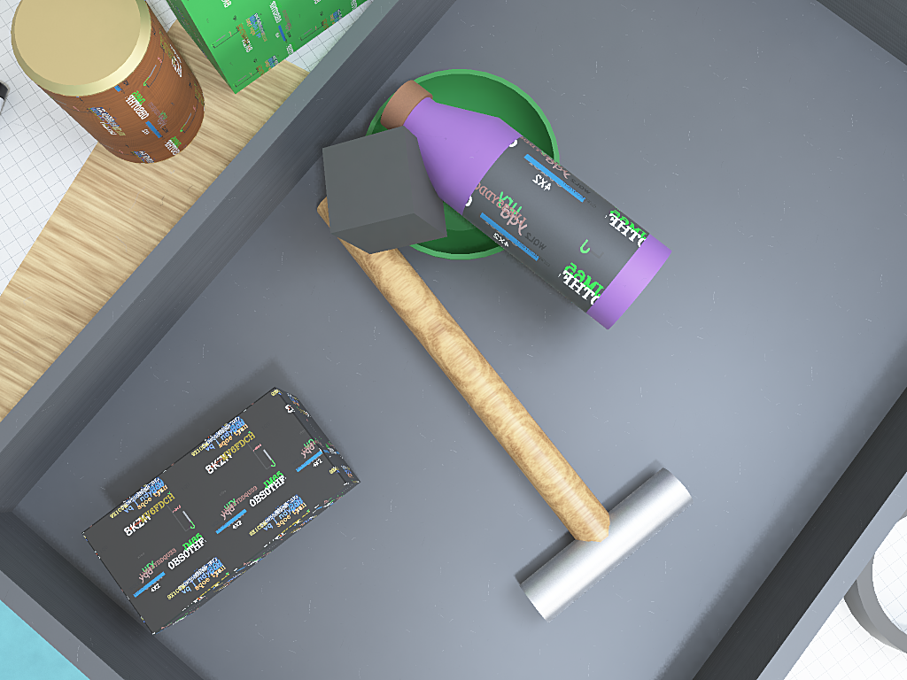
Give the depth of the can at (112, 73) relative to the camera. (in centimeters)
44.9 centimeters

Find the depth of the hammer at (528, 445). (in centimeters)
50.2 centimeters

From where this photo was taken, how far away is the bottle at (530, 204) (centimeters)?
44.6 centimeters

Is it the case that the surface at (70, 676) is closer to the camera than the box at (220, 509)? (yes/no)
no

